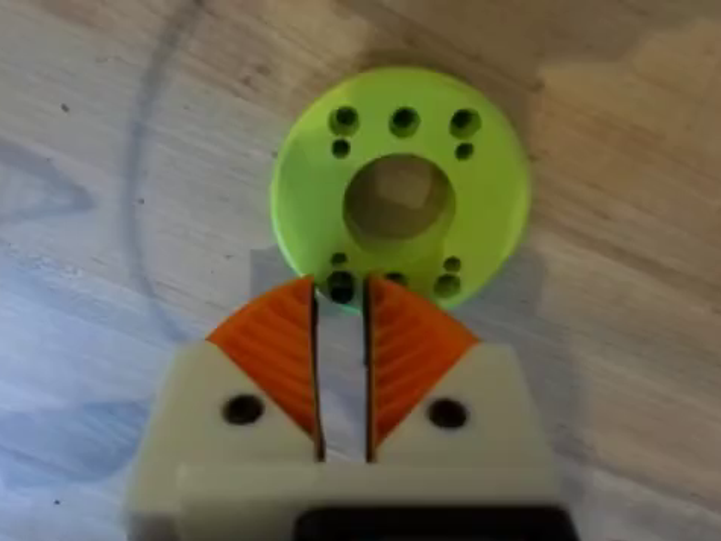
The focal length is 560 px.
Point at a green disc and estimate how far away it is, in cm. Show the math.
Position in the image: (403, 175)
Edges: (272, 182), (528, 190)
Apparent size = √((528 - 272)² + (190 - 182)²) = 256 px
Actual size ≈ 8.5 cm
Depth = focal length · actual size / apparent size = 560 · 8.5 / 256 = 18.6 cm
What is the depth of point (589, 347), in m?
0.23
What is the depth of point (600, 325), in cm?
22.5
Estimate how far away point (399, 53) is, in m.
0.19
